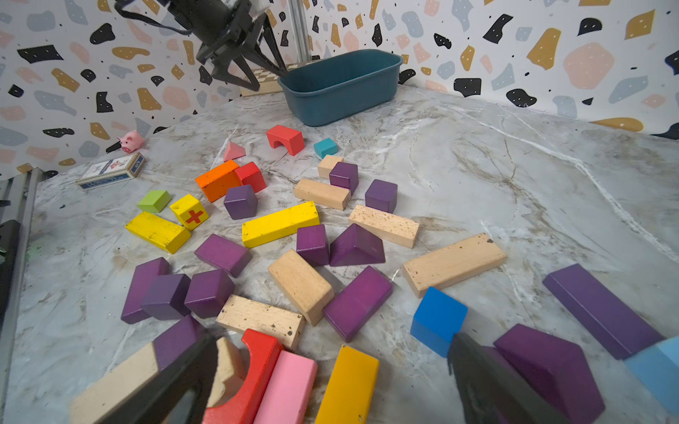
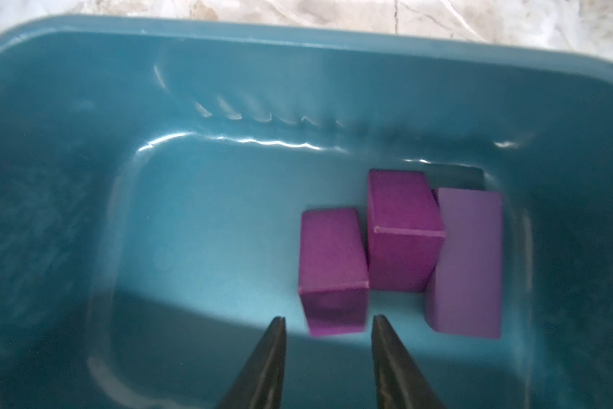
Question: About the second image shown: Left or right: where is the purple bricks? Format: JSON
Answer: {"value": "right"}

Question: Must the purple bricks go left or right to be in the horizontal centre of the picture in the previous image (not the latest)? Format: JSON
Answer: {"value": "right"}

